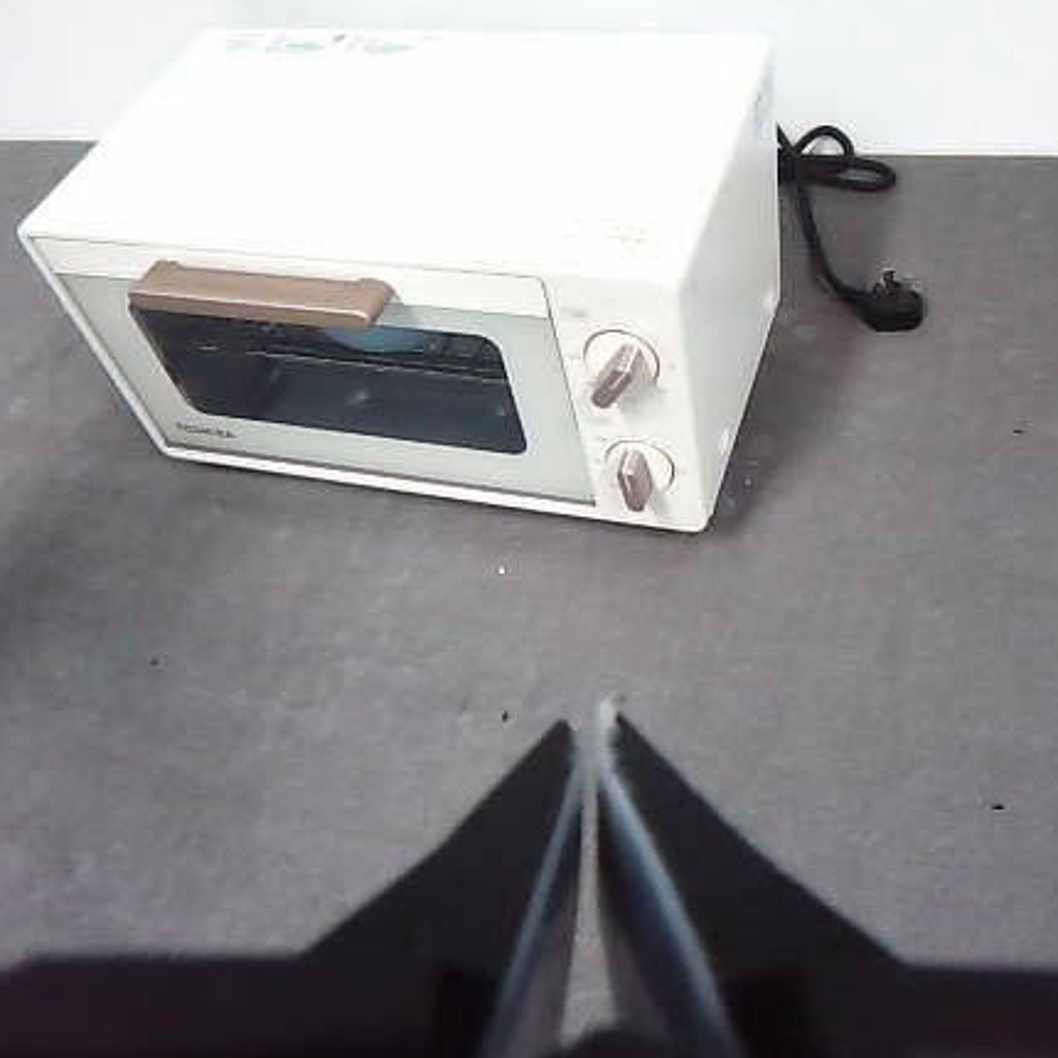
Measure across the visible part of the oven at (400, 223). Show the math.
True size ≈ 26.2 cm
Endpoints: (396, 489), (403, 34)
Size in the image = √((403 - 396)² + (489 - 34)²) = 455 px
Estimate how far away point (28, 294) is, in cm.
88.7
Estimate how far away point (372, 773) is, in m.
0.58
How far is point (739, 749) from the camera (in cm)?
55.7
